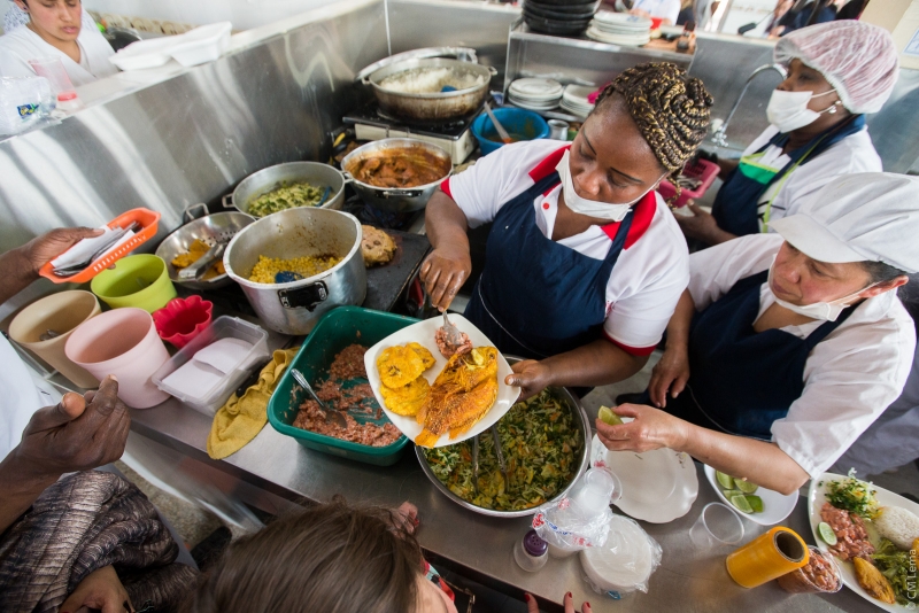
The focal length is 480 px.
- 40 cm of clearance, enough for the white plate @ (433,372)?
A) No
B) Yes
- B
- Can the hand, opened 17 cm, get around the metal bowl of greens @ (525,451)?
A) Yes
B) No
- B
- Check whether the width of the woman serving food @ (577,235) is under 61 cm.
A) Yes
B) No
- A
- The green plastic bowl @ (317,369): how wide?
A) 9.6 cm
B) 59.6 cm
C) 17.6 cm
D) 32.4 cm
- D
